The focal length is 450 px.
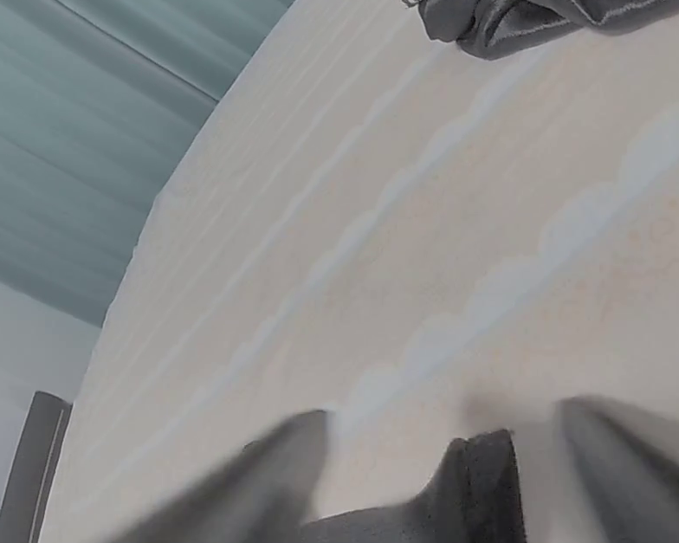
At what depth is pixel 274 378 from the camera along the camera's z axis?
8.40 inches

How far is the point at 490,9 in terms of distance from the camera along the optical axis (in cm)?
14.8

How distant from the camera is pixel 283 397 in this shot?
7.86 inches

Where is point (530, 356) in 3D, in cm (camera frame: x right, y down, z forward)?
(4.5, 2.2, 10.3)

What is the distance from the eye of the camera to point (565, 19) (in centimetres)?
12.5

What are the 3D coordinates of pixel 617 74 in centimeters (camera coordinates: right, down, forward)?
(8.0, -5.5, 10.5)

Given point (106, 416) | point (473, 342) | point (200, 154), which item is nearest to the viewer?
point (473, 342)

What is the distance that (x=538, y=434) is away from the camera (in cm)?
9.0

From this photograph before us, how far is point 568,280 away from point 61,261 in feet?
8.16

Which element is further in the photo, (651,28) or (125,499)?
(125,499)

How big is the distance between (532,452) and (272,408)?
14.0 centimetres

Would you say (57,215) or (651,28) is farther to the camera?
(57,215)

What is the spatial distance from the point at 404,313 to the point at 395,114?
0.377ft

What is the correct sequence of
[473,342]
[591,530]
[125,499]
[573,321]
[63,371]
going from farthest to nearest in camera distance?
1. [63,371]
2. [125,499]
3. [473,342]
4. [573,321]
5. [591,530]

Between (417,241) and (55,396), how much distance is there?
2560 mm

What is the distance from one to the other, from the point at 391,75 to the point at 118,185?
6.078 feet

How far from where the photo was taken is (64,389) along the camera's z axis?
2.23m

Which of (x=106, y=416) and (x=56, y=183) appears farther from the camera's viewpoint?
(x=56, y=183)

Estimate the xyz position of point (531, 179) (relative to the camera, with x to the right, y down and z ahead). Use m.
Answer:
(0.056, -0.026, 0.122)

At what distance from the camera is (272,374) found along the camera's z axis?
218mm

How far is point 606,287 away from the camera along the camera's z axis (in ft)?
0.30

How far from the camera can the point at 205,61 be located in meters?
1.44

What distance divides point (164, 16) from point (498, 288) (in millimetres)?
1584
